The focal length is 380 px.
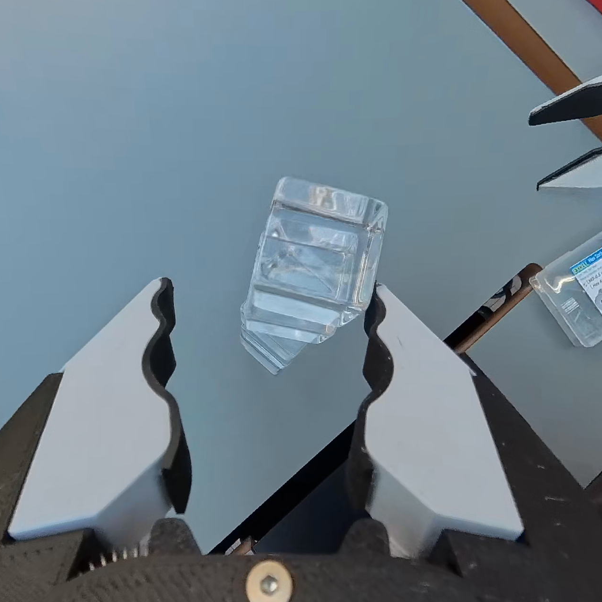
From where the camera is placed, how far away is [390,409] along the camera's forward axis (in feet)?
0.269

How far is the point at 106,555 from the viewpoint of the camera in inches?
2.27

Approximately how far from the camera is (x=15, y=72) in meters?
0.368

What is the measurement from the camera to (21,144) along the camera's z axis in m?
0.352

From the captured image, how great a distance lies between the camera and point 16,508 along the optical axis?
5.8cm

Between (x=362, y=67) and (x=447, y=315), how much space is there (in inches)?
10.69

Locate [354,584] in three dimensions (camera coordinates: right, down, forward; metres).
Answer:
(0.007, 0.038, 0.049)

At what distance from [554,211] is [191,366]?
1.276 feet

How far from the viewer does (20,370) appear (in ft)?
1.007

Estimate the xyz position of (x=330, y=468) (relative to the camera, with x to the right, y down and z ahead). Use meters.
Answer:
(0.024, 0.148, 0.329)

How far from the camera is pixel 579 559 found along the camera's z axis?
57 mm

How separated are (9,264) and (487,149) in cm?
47.4

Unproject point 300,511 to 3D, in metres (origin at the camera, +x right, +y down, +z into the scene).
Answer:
(-0.002, 0.179, 0.312)

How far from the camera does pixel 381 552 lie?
0.056 meters

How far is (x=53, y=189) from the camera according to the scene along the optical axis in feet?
1.138

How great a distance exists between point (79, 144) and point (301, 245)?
32.6 cm
